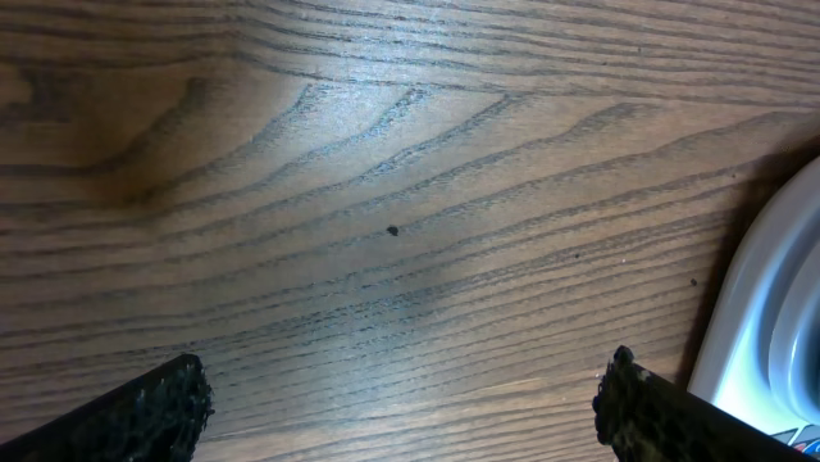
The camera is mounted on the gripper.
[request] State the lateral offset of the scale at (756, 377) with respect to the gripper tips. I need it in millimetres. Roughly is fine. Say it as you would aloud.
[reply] Right one hundred sixty-six millimetres.
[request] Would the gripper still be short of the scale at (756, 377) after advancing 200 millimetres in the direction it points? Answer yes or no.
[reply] No.
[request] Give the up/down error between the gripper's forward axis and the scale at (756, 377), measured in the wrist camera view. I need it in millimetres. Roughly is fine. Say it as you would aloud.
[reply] Down seventy-eight millimetres.
